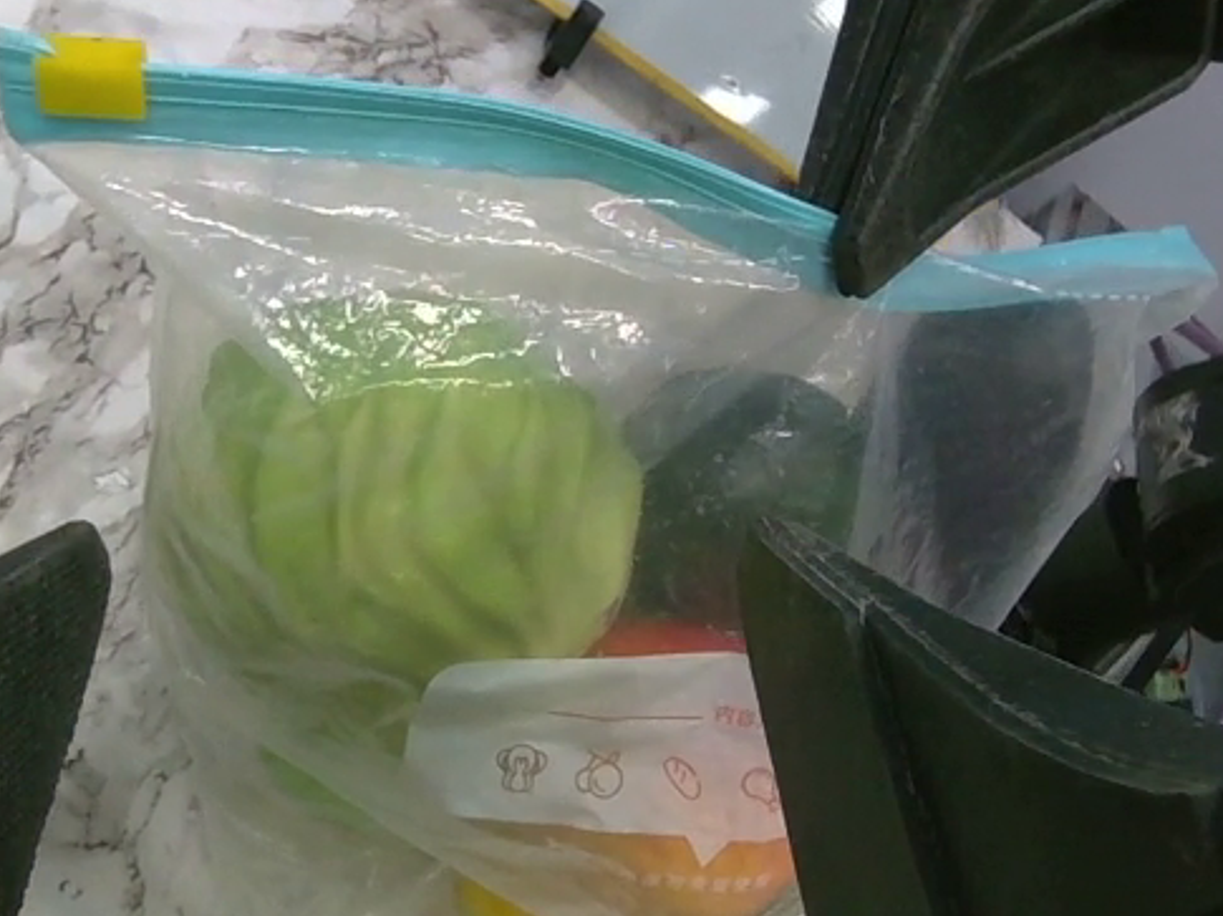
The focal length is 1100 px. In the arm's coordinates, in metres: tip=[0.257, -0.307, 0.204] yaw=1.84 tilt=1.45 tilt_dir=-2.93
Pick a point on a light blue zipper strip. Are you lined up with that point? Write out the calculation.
Light blue zipper strip: pixel (215, 107)
Going straight down, the gripper lands at: (297, 671)
Offset right in the picture ≈ -0.038 m
Offset up in the picture ≈ 0.055 m
Picture right, in the arm's axes = (cos(yaw), sin(yaw)) = (cos(1.84), sin(1.84)) = (-0.266, 0.964)
Picture up, in the arm's axes = (-sin(yaw), cos(yaw)) = (-0.964, -0.266)
Move = offset right × picture right + offset up × picture up = -0.038 × (-0.266, 0.964) + 0.055 × (-0.964, -0.266) = (-0.043, -0.051) m
Goal = tip + move = (0.257, -0.307) + (-0.043, -0.051) = (0.214, -0.358) m
Length of the move = √((-0.043)² + (-0.051)²) = 0.067 m
Lined up (within 0.02 m)? 0.067 ≥ 0.02, so no
